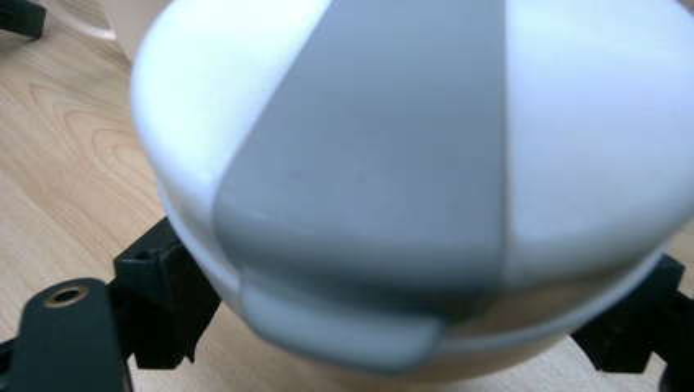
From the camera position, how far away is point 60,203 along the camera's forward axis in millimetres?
178

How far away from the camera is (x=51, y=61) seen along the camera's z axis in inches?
9.93

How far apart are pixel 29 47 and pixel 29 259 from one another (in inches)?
7.68

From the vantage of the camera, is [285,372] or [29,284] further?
[29,284]

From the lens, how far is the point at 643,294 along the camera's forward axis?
6.4 cm

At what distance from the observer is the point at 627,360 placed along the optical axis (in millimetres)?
68

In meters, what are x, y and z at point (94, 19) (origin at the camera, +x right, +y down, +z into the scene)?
(-0.204, -0.144, 0.286)

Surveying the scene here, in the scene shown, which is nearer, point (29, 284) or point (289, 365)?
point (289, 365)

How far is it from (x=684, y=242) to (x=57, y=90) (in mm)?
361

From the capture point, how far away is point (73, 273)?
6.10 inches

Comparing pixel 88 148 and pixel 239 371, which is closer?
pixel 239 371

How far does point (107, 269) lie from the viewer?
0.512ft

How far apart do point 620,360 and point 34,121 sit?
0.963 ft

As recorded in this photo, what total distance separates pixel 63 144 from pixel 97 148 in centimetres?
2.2

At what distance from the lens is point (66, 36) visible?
0.886 ft

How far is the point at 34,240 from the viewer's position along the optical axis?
0.165 metres

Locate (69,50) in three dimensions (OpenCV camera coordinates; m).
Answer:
(-0.204, -0.108, 0.260)
